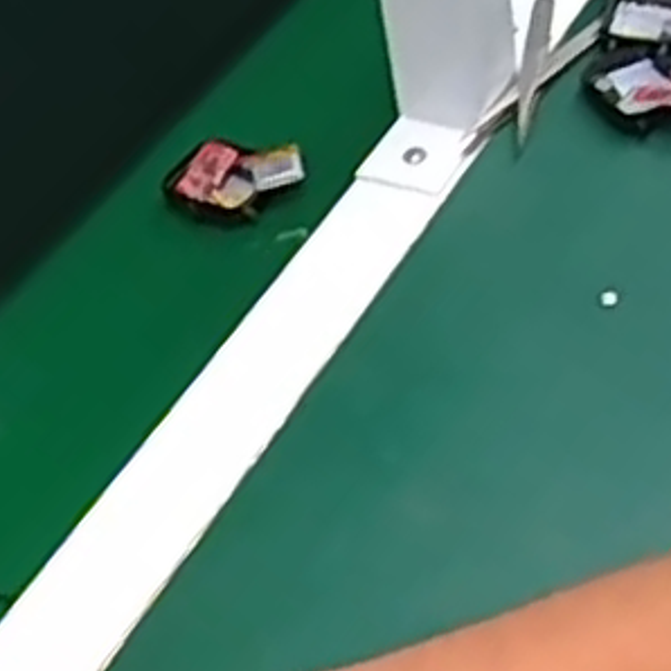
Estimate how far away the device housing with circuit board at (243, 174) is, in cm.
57.0
